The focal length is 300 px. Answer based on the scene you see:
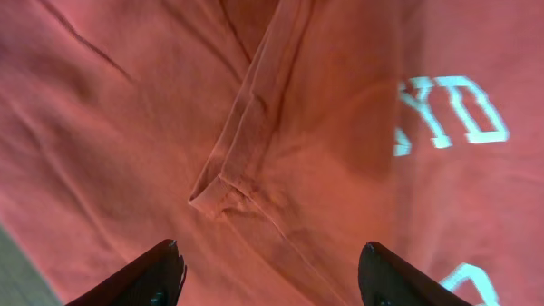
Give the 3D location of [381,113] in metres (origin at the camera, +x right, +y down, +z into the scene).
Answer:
(0.053, -0.019, 0.143)

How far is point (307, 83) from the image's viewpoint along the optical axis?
5.49 inches

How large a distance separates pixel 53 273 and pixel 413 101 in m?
0.189

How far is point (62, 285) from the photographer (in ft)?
0.443

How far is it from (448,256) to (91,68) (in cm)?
19.7

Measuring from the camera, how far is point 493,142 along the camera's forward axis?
0.492ft

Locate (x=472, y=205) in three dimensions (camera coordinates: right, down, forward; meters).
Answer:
(0.103, 0.027, 0.151)

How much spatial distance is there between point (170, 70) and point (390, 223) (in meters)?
0.130

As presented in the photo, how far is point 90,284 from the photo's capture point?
13.6 cm

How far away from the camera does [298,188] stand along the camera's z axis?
0.143 meters

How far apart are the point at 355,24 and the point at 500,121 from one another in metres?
0.089

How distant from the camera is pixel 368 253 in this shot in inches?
3.56

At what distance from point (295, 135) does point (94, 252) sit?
0.108m

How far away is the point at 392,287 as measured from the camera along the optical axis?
74 millimetres

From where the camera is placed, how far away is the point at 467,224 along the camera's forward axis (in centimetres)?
15.2

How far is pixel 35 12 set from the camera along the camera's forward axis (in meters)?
0.128

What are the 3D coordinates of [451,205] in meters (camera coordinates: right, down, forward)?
(0.091, 0.027, 0.150)

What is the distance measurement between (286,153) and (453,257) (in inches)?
4.04
